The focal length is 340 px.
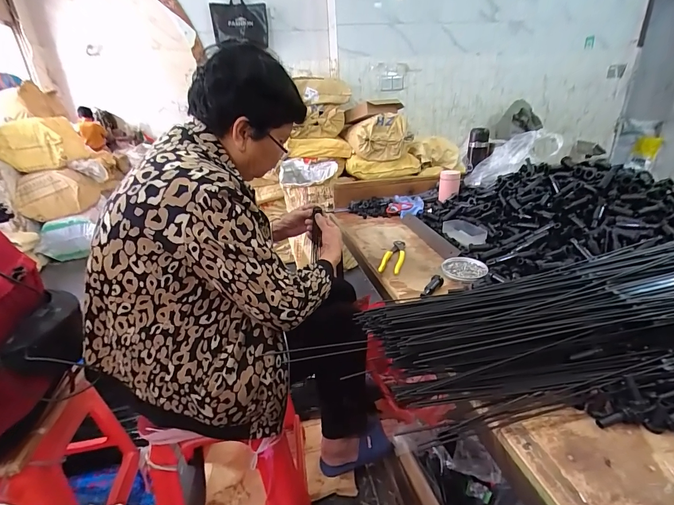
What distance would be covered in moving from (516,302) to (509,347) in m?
0.08

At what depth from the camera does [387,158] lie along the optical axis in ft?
7.04

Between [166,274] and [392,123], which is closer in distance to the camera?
[166,274]

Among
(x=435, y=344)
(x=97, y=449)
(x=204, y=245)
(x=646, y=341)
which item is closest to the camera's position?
(x=646, y=341)

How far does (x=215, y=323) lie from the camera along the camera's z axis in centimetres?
68.6

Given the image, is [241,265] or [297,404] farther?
[297,404]

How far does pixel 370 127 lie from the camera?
202.6 cm

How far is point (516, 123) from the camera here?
2.39 m

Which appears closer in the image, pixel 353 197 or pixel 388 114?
pixel 353 197

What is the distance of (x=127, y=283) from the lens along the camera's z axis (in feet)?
2.04

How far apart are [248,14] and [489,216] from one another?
78.95 inches

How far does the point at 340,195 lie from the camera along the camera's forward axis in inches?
46.69

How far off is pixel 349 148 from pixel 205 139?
1635 mm

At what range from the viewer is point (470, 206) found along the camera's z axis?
948 mm

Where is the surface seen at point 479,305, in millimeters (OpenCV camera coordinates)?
(257, 95, 619)

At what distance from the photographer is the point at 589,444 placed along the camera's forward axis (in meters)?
0.37

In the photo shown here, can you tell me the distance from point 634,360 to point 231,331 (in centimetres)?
64.5

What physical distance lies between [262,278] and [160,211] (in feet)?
0.68

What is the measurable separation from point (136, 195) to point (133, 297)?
0.19 meters

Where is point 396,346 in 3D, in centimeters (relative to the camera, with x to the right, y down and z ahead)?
(12.1, 19.2, 70.1)

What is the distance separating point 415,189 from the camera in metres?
1.21

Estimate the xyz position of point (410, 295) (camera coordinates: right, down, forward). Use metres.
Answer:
(0.144, 0.086, 0.677)

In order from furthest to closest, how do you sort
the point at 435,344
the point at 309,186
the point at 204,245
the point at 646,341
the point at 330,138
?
the point at 330,138 > the point at 309,186 > the point at 435,344 > the point at 204,245 > the point at 646,341
